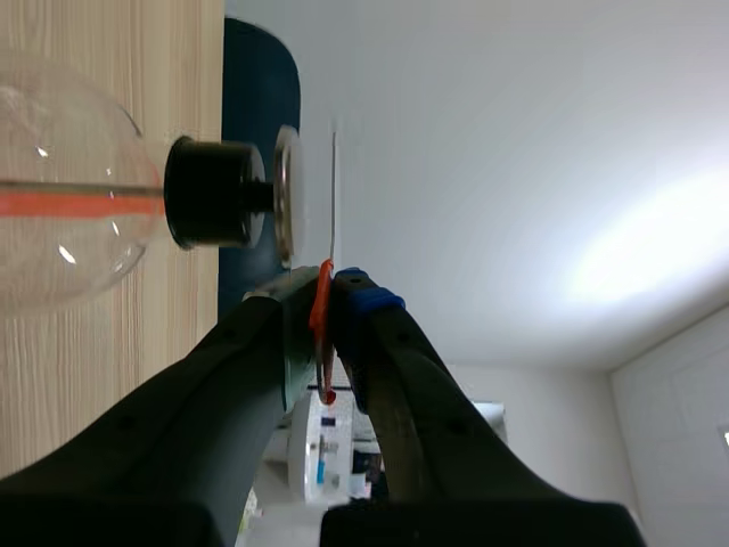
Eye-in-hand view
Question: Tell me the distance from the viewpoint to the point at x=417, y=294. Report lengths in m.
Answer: The depth is 1.86 meters.

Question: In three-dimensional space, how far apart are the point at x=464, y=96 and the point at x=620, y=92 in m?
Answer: I get 0.36 meters.

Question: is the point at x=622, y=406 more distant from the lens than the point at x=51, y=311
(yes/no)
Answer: yes

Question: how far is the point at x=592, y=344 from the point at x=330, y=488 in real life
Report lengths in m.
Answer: It's about 1.51 meters.

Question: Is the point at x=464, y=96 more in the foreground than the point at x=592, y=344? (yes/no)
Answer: yes

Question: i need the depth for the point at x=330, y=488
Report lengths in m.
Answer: Around 2.25 meters.

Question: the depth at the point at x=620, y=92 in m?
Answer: It's 1.02 meters away.

